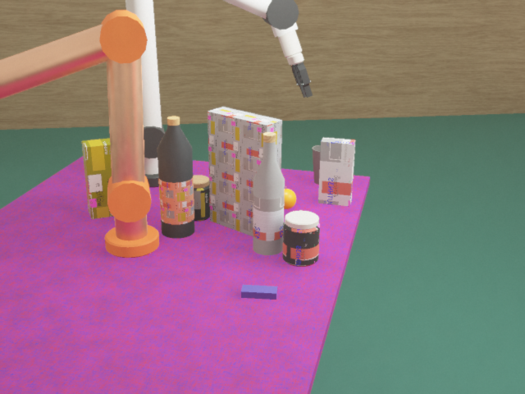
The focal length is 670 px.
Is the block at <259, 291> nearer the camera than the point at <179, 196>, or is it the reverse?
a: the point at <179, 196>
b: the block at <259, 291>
b
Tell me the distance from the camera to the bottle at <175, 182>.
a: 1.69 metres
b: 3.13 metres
a
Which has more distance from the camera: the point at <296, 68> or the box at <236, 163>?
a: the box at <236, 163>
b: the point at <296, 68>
b
